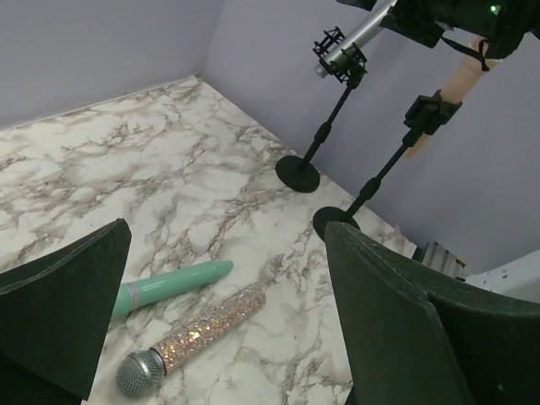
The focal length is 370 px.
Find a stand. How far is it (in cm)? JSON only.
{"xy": [429, 112], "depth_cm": 54.3}
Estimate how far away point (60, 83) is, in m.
0.681
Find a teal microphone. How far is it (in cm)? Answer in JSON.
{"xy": [142, 292], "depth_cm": 48.5}
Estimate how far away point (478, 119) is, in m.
0.703
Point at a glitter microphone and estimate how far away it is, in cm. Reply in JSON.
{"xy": [140, 372], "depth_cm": 40.4}
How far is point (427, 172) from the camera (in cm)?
79.8
